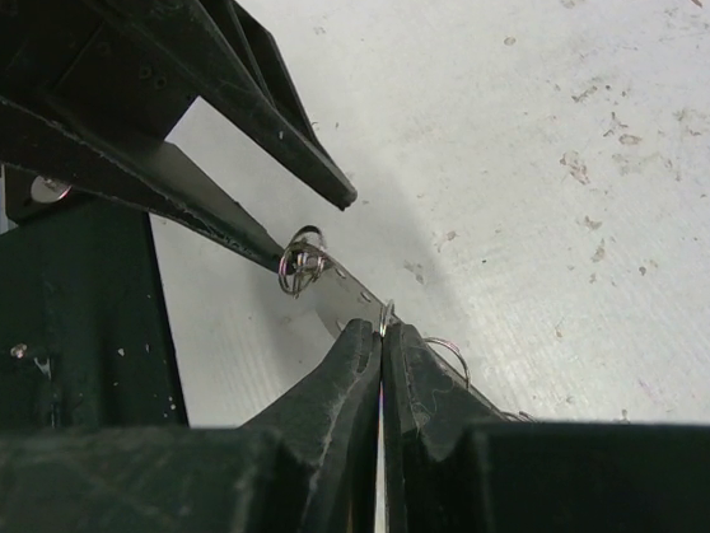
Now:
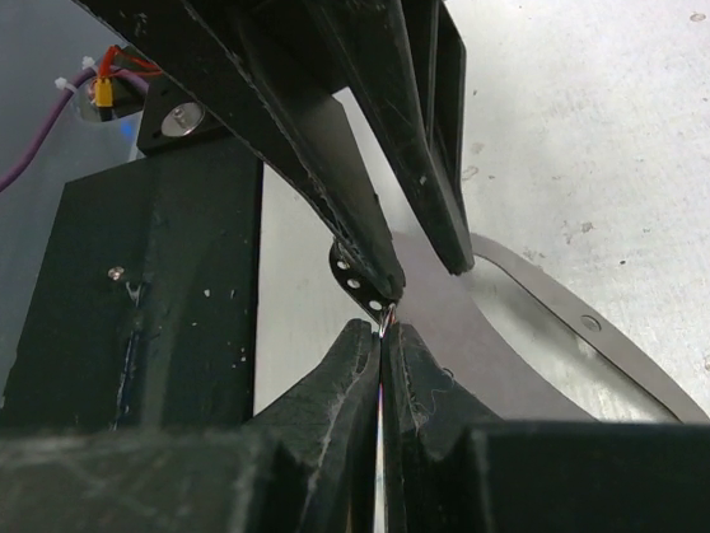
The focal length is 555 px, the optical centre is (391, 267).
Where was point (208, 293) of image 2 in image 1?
[122, 352]
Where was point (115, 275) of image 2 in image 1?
[18, 353]
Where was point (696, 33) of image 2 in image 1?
[510, 55]
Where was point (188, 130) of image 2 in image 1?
[62, 194]
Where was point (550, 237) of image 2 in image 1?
[423, 248]
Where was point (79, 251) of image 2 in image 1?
out of view
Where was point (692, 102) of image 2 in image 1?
[516, 116]
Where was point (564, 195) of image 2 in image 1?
[429, 210]
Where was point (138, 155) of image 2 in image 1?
[9, 226]
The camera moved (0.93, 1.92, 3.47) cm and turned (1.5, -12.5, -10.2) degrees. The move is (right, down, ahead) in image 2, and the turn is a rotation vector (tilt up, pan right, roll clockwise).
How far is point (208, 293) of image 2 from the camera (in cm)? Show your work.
Match in image 1: (122, 352)
Lens distortion: small
Corrected for the turn = (122, 352) rotated by (-1.5, 12.5, 10.2) degrees = (247, 325)
Shift in x = 247 − 208 = 39 px
Pixels from centre = 247 − 391 = -144 px
Depth = (focal length × move right − pixels from centre × move ahead) ÷ shift = (555 × 0.93 − (-144) × 3.47) ÷ 39 = (516.15 − (-499.68)) ÷ 39 = 1015.83 ÷ 39 = 26.0 cm
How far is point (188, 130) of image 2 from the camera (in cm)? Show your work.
Match in image 1: (62, 194)
Lens distortion: small
Corrected for the turn = (62, 194) rotated by (-1.5, 12.5, 10.2) degrees = (224, 173)
Shift in y = 173 − 130 = 43 px
Pixels from centre = 173 − 267 = -94 px
Depth = (focal length × move down − pixels from centre × move ahead) ÷ shift = (555 × 1.92 − (-94) × 3.47) ÷ 43 = (1065.6 − (-326.18)) ÷ 43 = 1391.78 ÷ 43 = 32.4 cm
